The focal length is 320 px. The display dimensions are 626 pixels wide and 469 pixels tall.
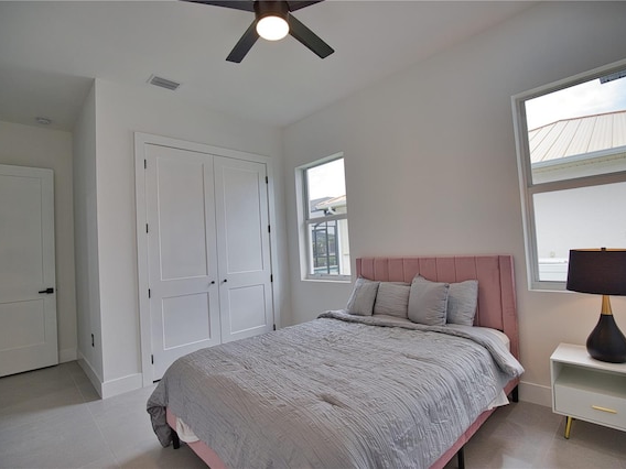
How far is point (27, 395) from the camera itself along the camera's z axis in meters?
2.96

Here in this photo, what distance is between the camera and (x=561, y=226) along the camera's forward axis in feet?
7.91

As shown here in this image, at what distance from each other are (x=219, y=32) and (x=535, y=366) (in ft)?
11.4

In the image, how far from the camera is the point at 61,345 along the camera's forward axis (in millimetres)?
3937

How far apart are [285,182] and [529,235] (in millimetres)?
2988

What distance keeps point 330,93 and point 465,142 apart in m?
1.59

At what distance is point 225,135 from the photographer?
3.95m

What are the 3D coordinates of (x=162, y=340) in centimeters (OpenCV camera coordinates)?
(-152, 108, 326)

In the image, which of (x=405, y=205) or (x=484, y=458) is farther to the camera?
(x=405, y=205)

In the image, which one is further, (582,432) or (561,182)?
(561,182)

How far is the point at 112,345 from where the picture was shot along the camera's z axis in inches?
116

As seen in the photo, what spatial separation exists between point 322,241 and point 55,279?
329cm

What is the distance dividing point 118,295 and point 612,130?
418 centimetres

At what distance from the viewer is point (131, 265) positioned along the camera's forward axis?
3129 millimetres

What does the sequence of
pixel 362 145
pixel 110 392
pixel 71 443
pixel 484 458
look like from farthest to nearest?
pixel 362 145 → pixel 110 392 → pixel 71 443 → pixel 484 458

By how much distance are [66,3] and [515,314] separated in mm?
3826

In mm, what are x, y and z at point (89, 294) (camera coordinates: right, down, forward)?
(-2314, 622, 3338)

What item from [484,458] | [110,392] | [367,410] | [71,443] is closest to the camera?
[367,410]

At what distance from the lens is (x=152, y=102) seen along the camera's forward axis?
336cm

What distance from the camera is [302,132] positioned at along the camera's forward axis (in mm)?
4288

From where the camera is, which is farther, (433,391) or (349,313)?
(349,313)

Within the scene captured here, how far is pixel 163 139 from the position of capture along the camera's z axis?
3393 millimetres

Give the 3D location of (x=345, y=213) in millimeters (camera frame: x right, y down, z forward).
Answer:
(393, -261, 3902)
